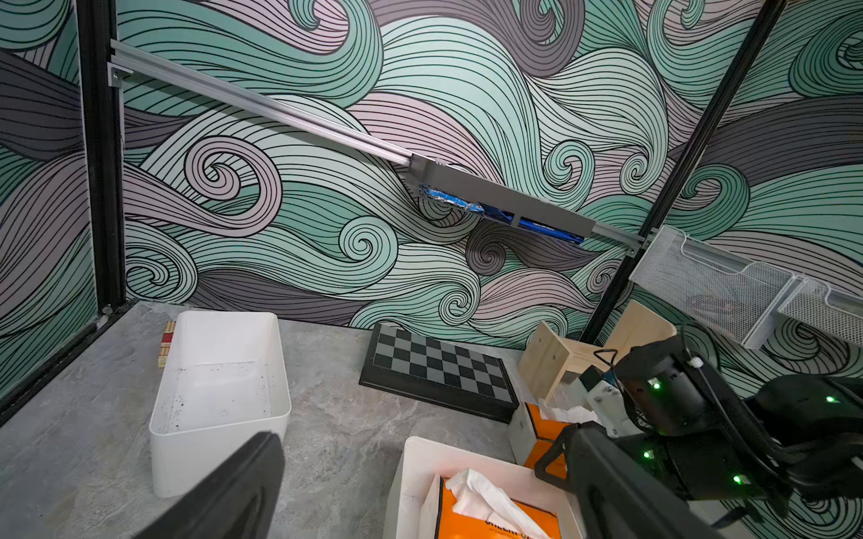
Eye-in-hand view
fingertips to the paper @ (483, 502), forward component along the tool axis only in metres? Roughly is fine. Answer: roughly 0.13 m
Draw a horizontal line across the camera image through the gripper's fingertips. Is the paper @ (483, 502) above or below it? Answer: below
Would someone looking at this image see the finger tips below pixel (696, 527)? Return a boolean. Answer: false
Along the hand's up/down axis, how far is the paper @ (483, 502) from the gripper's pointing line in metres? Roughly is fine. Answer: down by 0.28 m
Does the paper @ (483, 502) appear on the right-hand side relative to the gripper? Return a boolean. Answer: true
